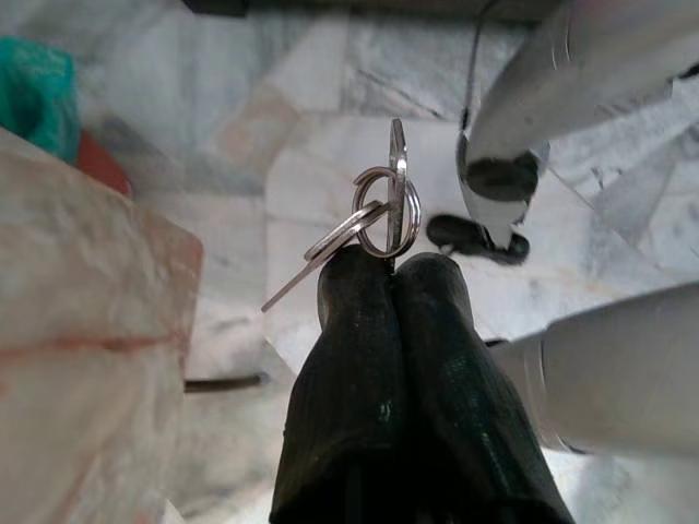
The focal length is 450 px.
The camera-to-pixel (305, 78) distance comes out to 916 mm.
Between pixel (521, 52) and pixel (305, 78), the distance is 626 mm.
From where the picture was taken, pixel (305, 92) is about 909 mm away.
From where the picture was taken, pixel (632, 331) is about 230 mm away.
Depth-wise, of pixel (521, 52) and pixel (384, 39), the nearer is pixel (521, 52).
